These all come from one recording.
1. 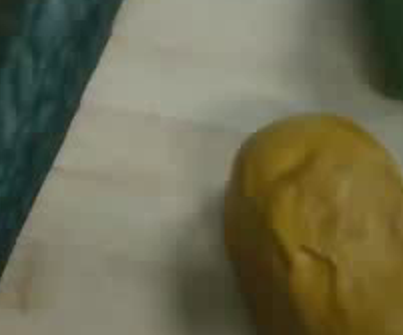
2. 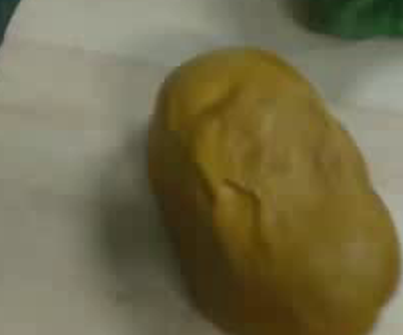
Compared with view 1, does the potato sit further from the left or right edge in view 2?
right
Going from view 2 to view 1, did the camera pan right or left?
left
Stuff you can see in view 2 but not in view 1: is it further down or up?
down
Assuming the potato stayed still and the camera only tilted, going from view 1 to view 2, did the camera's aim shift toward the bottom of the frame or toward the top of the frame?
toward the bottom of the frame
